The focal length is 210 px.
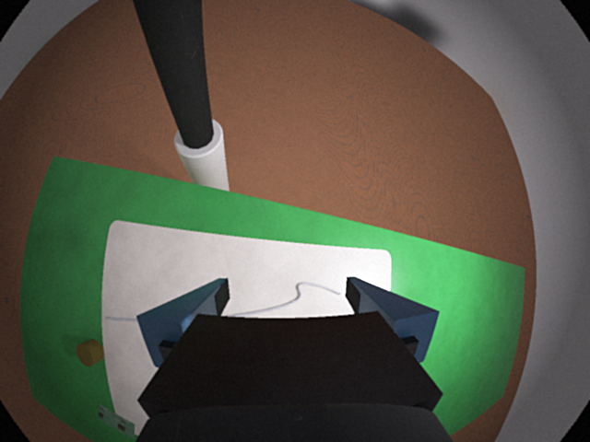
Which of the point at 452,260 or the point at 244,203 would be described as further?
the point at 452,260

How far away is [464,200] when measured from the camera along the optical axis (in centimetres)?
148.0

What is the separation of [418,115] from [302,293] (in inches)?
78.71

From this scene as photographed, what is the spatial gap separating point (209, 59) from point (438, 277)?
1.839m

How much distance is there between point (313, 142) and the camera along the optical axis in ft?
3.949

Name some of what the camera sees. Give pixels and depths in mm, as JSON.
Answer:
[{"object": "cylinder", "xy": [93, 350], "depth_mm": 192}]

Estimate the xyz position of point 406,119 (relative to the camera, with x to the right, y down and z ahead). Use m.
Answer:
(0.941, -0.863, 1.508)

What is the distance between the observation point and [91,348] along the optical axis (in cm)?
19.1

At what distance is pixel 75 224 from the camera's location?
0.252 metres

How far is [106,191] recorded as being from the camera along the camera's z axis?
0.932 feet

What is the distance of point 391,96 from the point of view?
5.073 feet

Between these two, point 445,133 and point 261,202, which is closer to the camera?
point 261,202

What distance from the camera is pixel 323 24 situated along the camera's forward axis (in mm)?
1685

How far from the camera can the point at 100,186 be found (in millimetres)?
282

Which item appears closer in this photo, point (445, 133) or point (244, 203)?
point (244, 203)

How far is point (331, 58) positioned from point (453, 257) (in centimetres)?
185.8

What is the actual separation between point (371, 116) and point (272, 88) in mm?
738

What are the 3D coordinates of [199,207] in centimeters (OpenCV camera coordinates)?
(-15.4, -2.2, 32.4)
